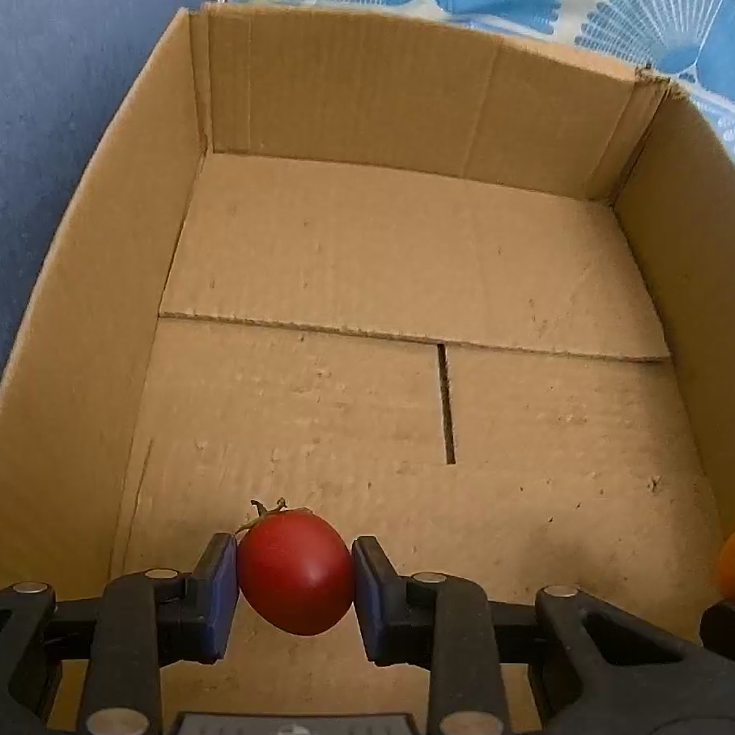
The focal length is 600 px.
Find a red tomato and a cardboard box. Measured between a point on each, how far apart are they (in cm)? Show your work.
Red tomato: pixel (295, 565), depth ≈ 13.8 cm
Cardboard box: pixel (456, 291), depth ≈ 30.0 cm
Gap in the image plane ≈ 12.6 cm
Depth gap = 30.0 − 13.8 = 16.2 cm
Distance = √(gap in the image plane² + depth gap²) = √(12.6² + 16.2²) = 20.5 cm
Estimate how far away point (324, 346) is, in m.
0.280
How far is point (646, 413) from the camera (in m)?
0.266
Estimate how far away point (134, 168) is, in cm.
22.5
